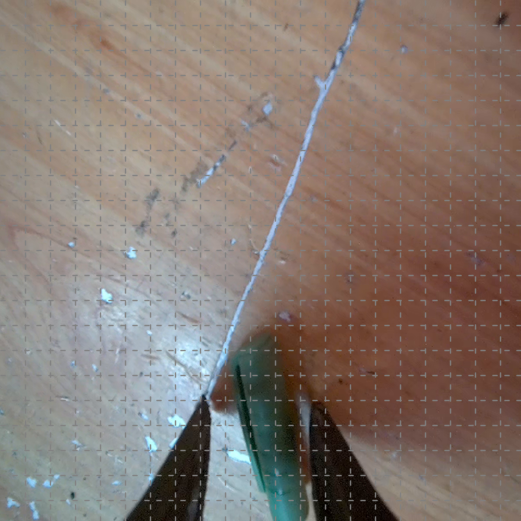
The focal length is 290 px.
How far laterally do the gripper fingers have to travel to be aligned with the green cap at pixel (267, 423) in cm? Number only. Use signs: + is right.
0.3
